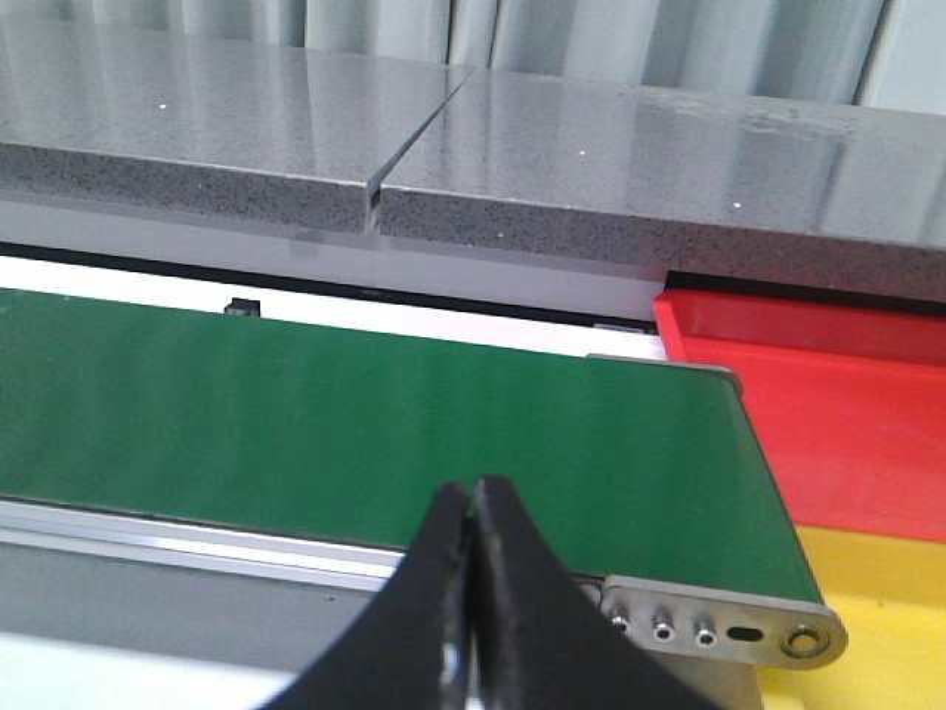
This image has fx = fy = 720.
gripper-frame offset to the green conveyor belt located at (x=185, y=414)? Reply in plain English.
Measured from the fingertips in gripper coordinates, the green conveyor belt located at (x=185, y=414) lies 12.2 centimeters left, 6.8 centimeters down and 18.2 centimeters forward.
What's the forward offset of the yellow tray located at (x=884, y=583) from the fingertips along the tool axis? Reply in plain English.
For the fingertips to be even with the yellow tray located at (x=884, y=583), the arm must advance 16.9 centimeters.
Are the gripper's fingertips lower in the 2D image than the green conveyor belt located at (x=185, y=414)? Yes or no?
Yes.
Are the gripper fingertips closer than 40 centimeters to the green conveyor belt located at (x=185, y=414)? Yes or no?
yes
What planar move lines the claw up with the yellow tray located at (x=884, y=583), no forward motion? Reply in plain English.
To line the gripper up with the yellow tray located at (x=884, y=583), it should move 18.6 centimeters right and 14.8 centimeters down.
